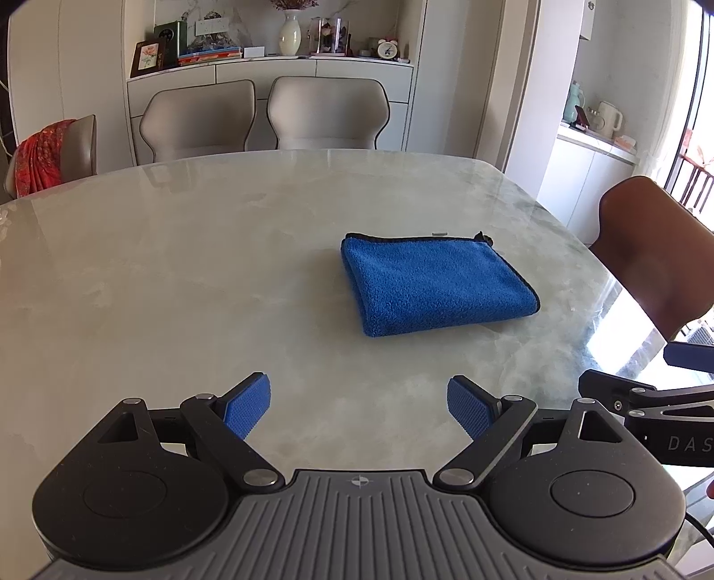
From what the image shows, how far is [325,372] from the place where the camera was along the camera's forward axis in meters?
0.266

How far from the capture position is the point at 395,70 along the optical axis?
119.5 centimetres

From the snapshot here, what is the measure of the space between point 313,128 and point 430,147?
623 mm

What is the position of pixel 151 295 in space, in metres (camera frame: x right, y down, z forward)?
(-0.220, -0.008, 0.311)

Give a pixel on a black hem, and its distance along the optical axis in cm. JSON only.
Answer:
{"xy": [417, 239], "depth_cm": 39.1}

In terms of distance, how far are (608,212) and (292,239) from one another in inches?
35.42

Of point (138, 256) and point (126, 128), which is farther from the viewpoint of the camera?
point (126, 128)

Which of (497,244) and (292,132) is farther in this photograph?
(292,132)

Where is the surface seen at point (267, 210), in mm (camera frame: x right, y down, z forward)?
(-130, -132, 460)

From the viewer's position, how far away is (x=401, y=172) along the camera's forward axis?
24.57 inches

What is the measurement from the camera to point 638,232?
673mm

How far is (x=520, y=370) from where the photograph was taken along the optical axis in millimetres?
278

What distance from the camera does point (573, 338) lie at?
315 millimetres

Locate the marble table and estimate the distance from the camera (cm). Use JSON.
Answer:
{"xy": [178, 267], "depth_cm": 34.9}

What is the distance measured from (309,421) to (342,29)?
65.93 inches

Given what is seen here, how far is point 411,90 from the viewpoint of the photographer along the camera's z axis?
127.1 cm

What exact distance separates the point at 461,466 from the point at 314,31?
5.637 feet

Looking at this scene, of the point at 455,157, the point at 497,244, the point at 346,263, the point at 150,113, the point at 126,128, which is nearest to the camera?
the point at 346,263

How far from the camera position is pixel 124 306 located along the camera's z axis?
0.295 m
